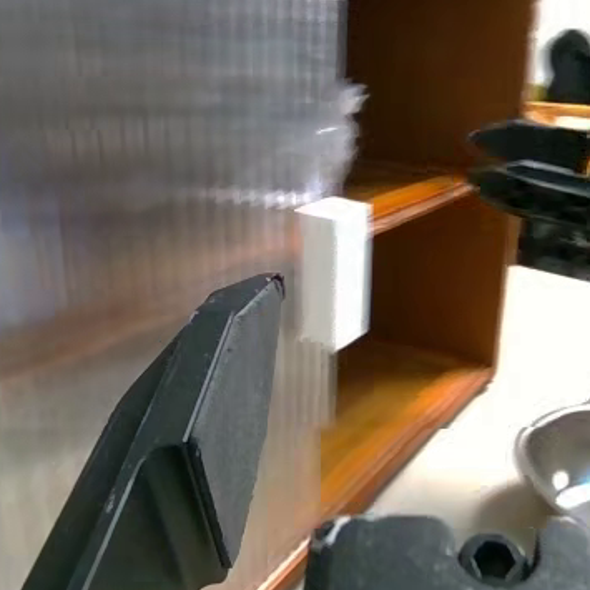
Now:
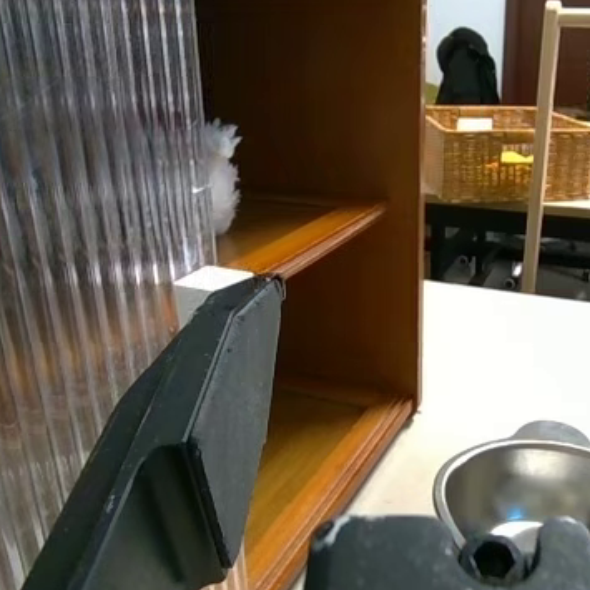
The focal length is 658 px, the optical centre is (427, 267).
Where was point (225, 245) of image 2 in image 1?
[337, 185]
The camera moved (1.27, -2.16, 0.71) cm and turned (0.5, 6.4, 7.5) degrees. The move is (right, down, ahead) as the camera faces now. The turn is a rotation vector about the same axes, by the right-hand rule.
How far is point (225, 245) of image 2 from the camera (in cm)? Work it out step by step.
In image 1: (337, 185)
Lens distortion: small
With the camera's turn undone = (337, 185) rotated by (-0.5, -6.4, -7.5) degrees = (251, 207)
Disparity in y = 207 - 245 = -38 px
Pixels from centre = 207 - 267 = -60 px
Depth = (focal length * move down - pixels from centre * move ahead) / disparity = (658 * (-2.16) - (-60) * 0.71) / (-38) = (-1421.28 - (-42.6)) / (-38) = -1378.68 / (-38) = 36.3 cm
